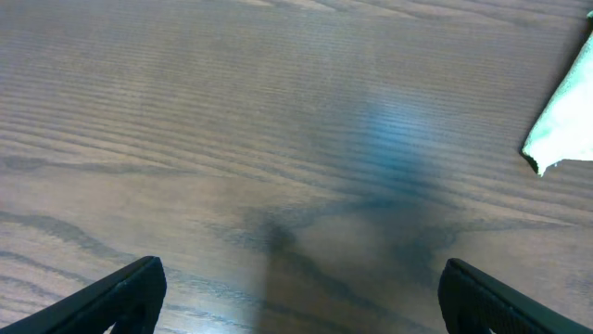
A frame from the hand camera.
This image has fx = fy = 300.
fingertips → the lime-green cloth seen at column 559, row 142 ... 22.4 cm
